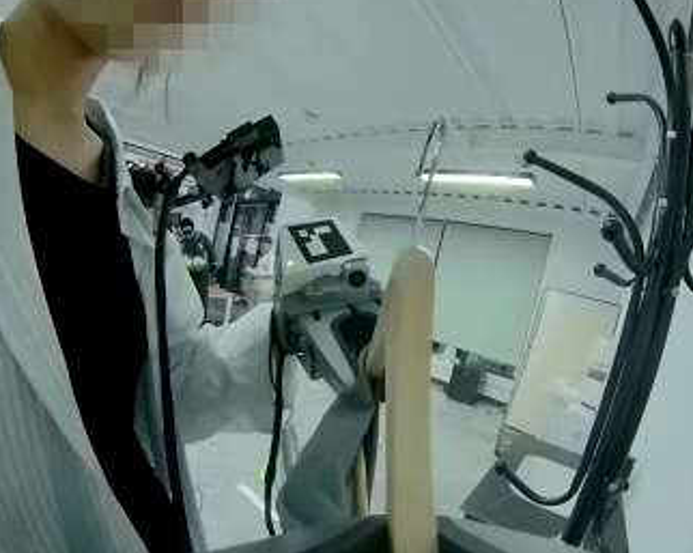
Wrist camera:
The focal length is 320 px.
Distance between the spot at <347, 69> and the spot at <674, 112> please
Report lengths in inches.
Around 112.5 in

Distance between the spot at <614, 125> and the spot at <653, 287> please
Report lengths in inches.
Around 105.8 in

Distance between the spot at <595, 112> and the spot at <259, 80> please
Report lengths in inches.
Around 114.0 in

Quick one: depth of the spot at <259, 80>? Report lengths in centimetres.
Around 311.0 cm

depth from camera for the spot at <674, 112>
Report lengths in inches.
Around 10.5 in

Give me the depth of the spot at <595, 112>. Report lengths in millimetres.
Around 1970 mm

